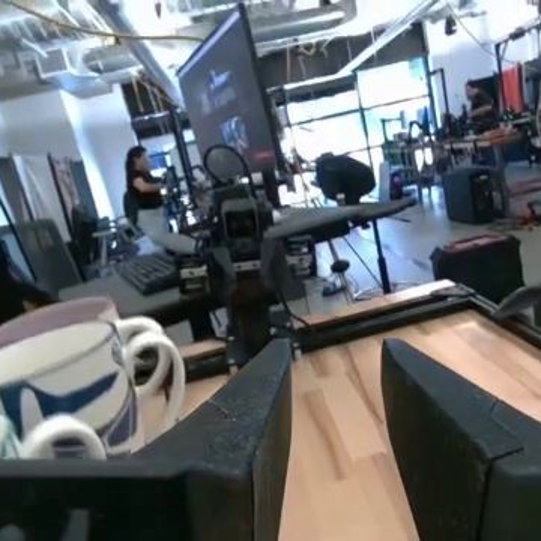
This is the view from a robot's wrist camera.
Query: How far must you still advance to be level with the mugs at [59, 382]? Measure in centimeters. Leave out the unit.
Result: 10.2
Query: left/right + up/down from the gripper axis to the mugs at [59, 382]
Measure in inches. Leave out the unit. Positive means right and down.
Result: -4.8, 2.9
